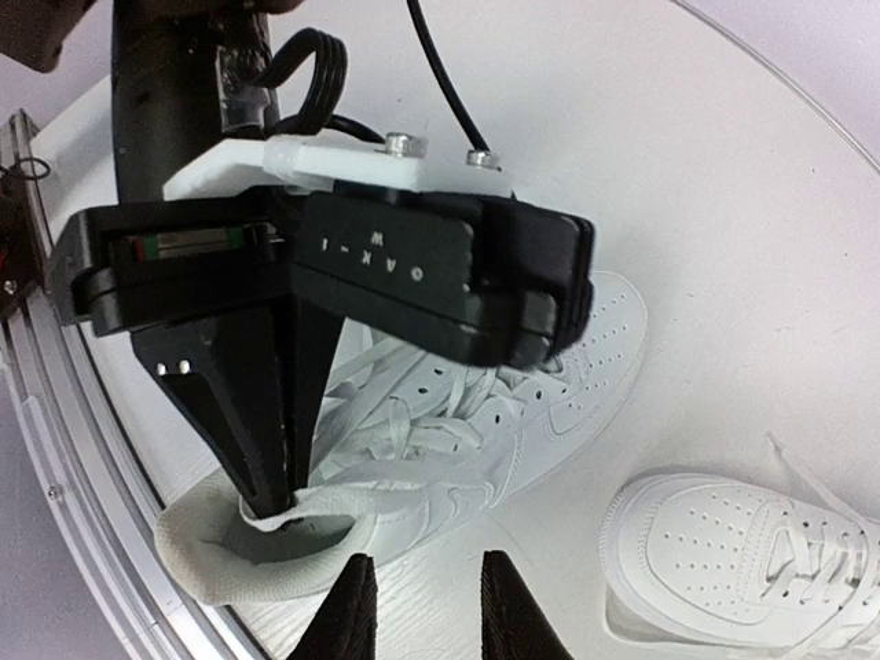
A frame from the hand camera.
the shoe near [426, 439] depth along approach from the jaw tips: 8.3 cm
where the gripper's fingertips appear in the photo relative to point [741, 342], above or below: below
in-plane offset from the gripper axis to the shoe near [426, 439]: left by 0.3 cm, then down by 3.1 cm
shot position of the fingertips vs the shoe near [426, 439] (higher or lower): lower
